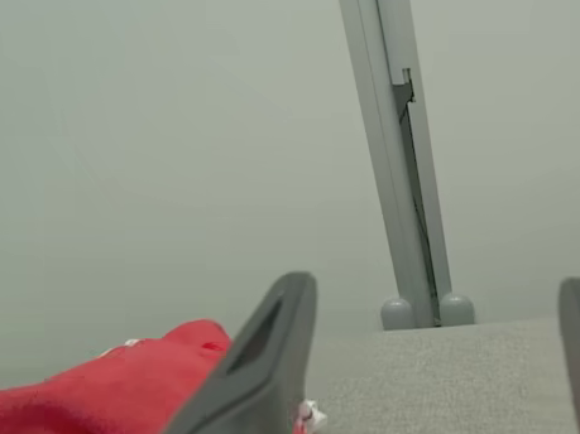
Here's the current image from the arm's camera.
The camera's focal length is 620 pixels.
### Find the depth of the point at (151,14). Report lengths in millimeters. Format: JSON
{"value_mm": 676}

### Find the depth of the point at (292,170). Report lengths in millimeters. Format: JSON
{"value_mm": 688}

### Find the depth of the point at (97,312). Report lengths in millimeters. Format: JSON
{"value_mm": 840}

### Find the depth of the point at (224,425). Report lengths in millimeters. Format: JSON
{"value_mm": 78}

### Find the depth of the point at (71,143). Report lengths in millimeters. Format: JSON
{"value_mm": 761}

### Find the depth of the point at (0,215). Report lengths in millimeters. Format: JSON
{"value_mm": 829}

